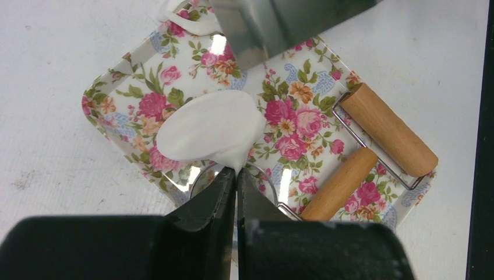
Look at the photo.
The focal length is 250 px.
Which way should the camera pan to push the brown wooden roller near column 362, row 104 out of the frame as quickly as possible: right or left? left
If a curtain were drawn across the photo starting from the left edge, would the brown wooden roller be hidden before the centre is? no
